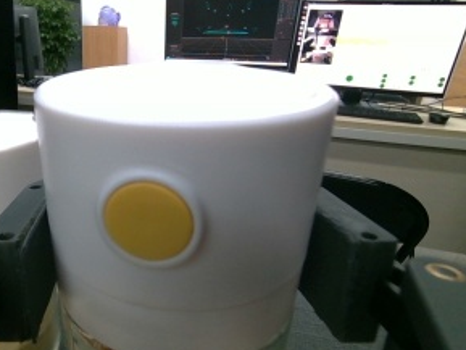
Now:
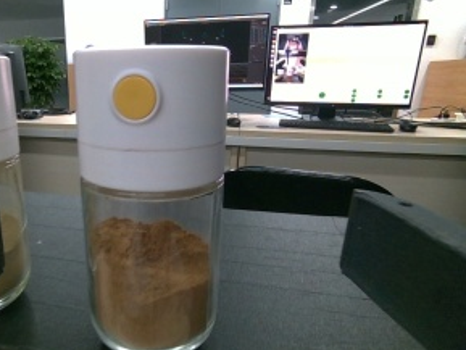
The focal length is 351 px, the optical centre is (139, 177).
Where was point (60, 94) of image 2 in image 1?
[73, 57]
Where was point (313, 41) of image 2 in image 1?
[346, 19]
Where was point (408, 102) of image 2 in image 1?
[442, 91]
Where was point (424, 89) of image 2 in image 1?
[457, 70]
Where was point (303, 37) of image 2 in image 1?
[336, 15]
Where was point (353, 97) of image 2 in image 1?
[383, 82]
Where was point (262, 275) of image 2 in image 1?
[300, 348]
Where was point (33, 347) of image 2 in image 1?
out of view
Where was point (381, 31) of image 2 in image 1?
[423, 11]
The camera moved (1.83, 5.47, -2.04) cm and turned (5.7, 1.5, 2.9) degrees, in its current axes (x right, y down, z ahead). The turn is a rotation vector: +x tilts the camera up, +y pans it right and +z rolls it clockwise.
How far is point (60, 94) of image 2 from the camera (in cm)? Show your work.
In image 1: (73, 57)
Lens distortion: small
With the camera's turn undone = (73, 57) rotated by (-5.7, -1.5, -2.9) degrees = (60, 98)
Shift in y = 98 - 94 = 4 px, too small to triangulate
Depth by eye ≈ 479.4 cm
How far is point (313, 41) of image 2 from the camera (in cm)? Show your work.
In image 1: (346, 19)
Lens distortion: small
With the camera's turn undone = (346, 19) rotated by (-5.7, -1.5, -2.9) degrees = (319, 52)
Shift in y = 52 - 41 = 11 px
Pixels from centre = 52 - 177 = -125 px
Depth = (focal length · move down - pixels from centre · move ahead) / shift = (351 · 5.47 - (-125) · (-2.04)) / 11 = (1919.97 - 255) / 11 = 1664.97 / 11 = 151.4 cm
